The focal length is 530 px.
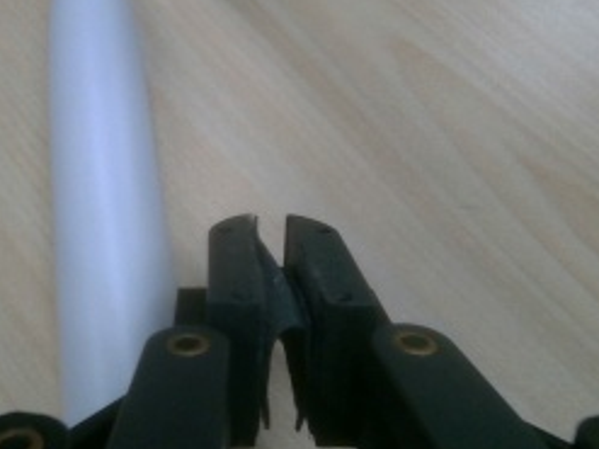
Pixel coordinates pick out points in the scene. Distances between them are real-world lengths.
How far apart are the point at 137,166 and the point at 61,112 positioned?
0.078 ft

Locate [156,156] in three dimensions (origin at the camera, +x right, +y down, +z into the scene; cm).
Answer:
(-3.6, -1.7, 12.8)

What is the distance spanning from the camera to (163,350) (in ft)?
0.217

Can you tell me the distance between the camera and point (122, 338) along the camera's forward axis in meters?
0.086

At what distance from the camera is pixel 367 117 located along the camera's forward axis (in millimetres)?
149

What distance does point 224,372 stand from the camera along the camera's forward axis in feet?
0.208

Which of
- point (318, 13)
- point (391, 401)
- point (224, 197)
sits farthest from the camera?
point (318, 13)

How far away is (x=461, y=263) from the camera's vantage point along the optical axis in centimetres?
13.7

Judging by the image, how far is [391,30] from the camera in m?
0.161

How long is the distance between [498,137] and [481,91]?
0.050ft

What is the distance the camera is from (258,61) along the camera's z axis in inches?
5.87

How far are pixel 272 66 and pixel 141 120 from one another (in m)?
0.043

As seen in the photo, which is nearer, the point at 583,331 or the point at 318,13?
the point at 583,331

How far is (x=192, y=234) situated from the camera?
12.7 cm

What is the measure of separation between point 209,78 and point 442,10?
0.076m

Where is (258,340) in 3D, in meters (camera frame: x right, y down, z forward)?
(-0.006, 0.016, 0.074)

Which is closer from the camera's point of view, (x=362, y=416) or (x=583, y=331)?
(x=362, y=416)

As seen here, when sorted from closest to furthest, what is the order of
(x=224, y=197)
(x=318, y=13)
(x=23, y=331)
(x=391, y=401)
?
(x=391, y=401)
(x=23, y=331)
(x=224, y=197)
(x=318, y=13)

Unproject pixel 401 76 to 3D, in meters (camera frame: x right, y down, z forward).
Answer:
(0.028, -0.042, 0.156)

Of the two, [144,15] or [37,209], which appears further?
[144,15]

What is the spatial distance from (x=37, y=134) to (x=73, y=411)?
0.077 m

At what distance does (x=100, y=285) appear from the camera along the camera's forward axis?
87 mm

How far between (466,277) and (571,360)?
0.096 feet
